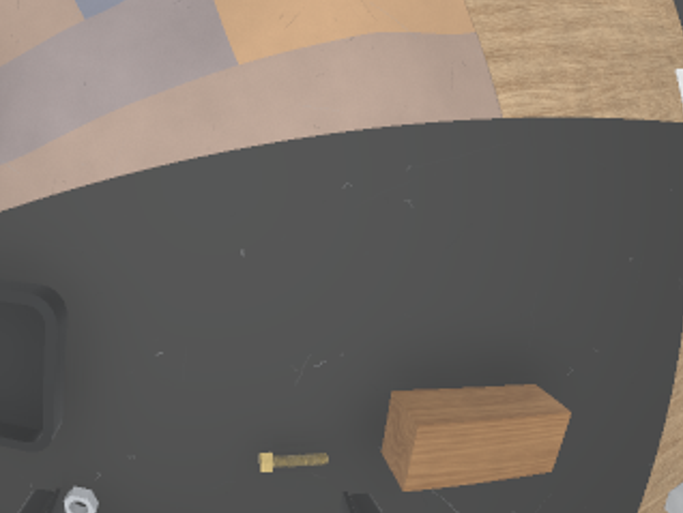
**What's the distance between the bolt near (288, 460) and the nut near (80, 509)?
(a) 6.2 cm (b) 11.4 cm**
(b) 11.4 cm

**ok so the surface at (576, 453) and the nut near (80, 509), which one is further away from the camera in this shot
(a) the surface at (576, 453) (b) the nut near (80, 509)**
(a) the surface at (576, 453)

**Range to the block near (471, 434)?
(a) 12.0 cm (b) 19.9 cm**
(b) 19.9 cm

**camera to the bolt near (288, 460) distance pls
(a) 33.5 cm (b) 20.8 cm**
(b) 20.8 cm

